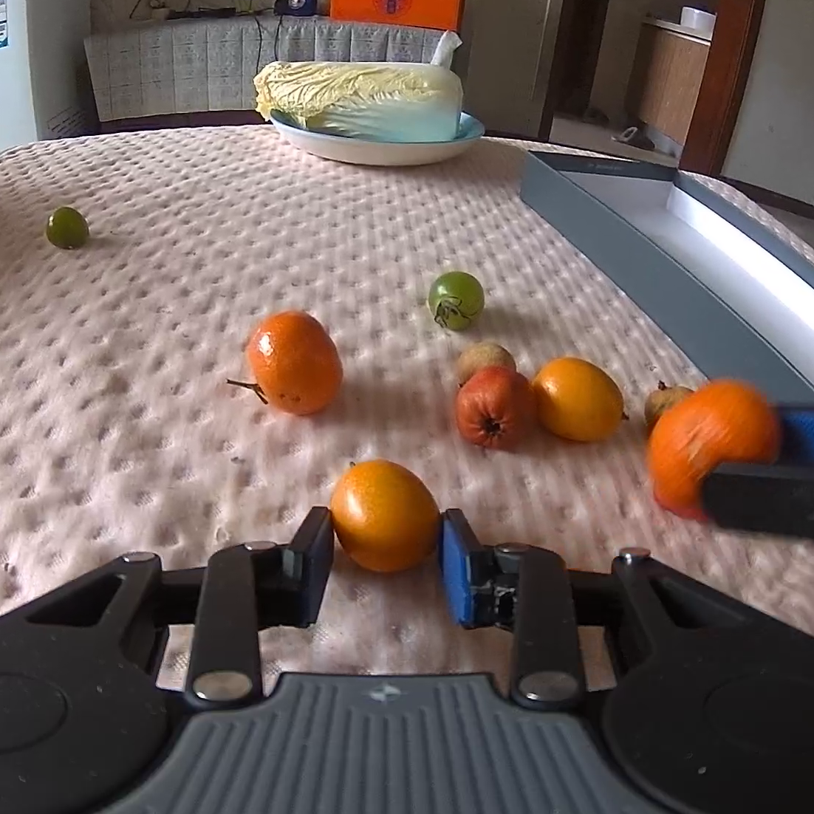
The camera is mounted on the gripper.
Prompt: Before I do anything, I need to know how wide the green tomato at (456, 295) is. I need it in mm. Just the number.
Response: 28

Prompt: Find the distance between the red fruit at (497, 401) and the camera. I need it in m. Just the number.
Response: 0.20

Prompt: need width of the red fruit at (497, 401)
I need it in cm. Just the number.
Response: 3

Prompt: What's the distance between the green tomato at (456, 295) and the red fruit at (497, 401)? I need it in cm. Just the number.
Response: 8

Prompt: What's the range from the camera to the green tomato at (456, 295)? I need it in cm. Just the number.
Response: 26

